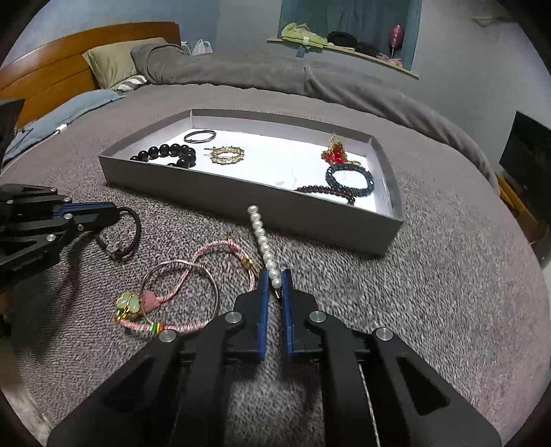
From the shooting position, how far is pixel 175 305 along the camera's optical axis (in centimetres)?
11.1

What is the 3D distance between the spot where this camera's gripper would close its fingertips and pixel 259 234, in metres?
0.033

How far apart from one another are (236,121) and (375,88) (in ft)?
1.883

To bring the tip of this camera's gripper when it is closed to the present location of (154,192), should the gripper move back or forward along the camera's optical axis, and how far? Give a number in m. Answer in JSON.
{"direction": "forward", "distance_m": 0.036}

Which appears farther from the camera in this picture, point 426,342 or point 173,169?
point 173,169

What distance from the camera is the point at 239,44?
1727 millimetres

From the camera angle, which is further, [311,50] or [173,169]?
[311,50]

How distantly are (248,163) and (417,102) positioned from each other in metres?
0.714

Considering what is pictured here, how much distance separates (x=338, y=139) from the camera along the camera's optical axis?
271 millimetres

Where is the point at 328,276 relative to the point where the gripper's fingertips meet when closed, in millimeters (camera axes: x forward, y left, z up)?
(0, -34, 4)

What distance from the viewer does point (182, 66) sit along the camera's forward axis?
79.7cm

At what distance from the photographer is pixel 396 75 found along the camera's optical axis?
58.10 inches

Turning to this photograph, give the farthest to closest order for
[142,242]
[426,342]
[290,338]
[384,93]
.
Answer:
1. [384,93]
2. [142,242]
3. [426,342]
4. [290,338]

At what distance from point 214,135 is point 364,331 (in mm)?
298

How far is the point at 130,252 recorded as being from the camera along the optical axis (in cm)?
12.3

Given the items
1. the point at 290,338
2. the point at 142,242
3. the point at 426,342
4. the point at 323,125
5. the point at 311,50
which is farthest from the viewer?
the point at 311,50

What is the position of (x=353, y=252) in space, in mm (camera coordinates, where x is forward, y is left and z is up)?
(143, -58, -19)

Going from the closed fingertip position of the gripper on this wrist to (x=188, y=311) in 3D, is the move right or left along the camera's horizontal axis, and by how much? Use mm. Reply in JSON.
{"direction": "left", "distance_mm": 51}

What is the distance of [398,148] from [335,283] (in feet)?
1.181

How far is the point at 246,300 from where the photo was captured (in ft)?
0.299

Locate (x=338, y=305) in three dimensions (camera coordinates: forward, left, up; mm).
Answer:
(116, -39, -48)

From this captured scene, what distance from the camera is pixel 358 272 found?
132mm

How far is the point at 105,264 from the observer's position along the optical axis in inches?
4.58

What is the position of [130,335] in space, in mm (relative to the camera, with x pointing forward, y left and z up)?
(94, 87, -67)

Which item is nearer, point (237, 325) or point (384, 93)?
point (237, 325)

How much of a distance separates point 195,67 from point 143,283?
107.5 cm

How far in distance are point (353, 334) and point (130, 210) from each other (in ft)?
0.580
